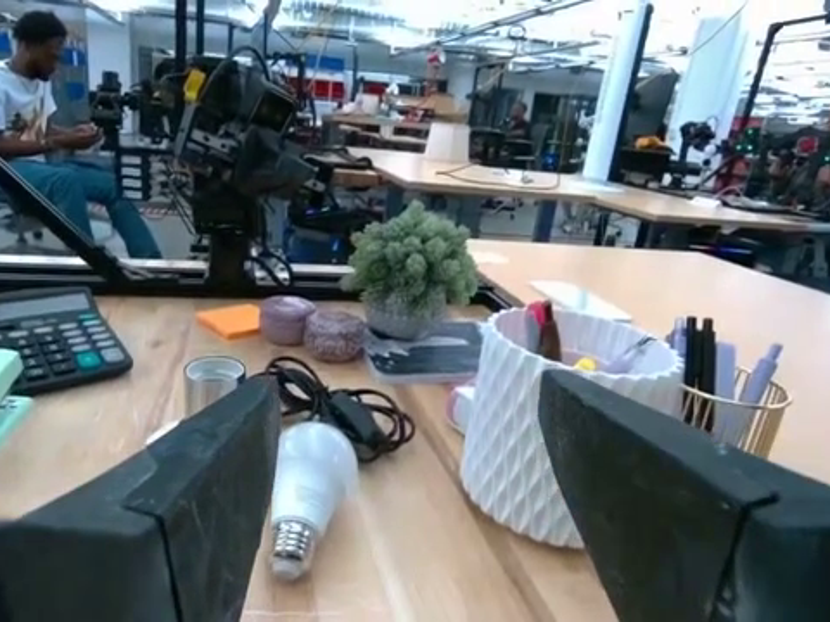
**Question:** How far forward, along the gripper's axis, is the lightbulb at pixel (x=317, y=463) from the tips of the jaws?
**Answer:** The lightbulb at pixel (x=317, y=463) is 18.8cm ahead.

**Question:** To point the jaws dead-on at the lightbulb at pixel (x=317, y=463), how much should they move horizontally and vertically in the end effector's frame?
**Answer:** Move 3.3cm left and 15.2cm down.

